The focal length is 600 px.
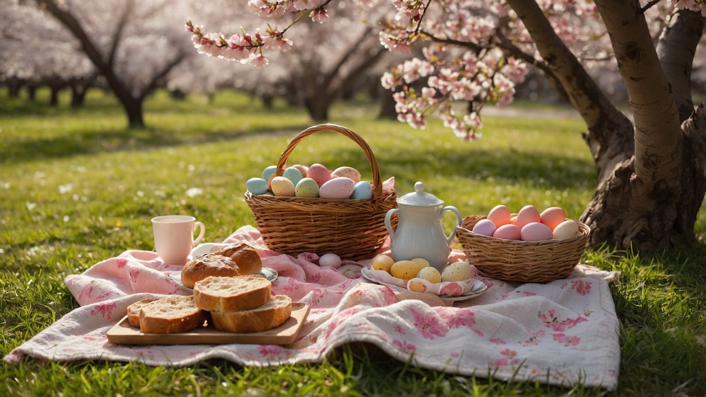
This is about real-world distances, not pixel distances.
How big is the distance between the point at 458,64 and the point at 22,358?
4165 millimetres

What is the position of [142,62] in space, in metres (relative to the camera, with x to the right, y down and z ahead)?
(-8.49, -5.49, 24.41)

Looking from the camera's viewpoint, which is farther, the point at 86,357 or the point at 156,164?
the point at 156,164

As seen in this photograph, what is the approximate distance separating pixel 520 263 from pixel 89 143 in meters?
10.2

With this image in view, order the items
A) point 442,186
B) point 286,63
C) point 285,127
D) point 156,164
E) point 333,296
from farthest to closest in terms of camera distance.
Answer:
point 286,63
point 285,127
point 156,164
point 442,186
point 333,296

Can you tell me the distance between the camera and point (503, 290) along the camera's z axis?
126 inches

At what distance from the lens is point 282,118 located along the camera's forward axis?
20875 mm

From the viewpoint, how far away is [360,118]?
19516 mm

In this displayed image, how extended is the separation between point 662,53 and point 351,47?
13.3 metres

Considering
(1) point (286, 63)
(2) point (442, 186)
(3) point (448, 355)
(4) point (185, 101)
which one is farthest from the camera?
(4) point (185, 101)

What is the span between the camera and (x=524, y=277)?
3232mm

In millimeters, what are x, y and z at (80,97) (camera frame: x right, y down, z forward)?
(-11211, -4151, 24828)

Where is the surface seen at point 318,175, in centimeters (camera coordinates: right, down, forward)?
(-21, -14, 371)

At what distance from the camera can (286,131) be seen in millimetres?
15344

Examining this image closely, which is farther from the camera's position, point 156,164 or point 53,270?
point 156,164

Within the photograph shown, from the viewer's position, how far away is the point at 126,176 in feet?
25.2

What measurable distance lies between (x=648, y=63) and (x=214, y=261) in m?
2.60

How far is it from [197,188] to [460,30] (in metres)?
3.26

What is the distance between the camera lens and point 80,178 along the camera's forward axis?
7.58 metres

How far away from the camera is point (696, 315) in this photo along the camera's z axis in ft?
9.82

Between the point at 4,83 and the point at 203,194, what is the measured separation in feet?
96.8

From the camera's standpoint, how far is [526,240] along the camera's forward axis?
10.6 feet

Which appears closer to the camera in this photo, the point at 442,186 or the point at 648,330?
the point at 648,330
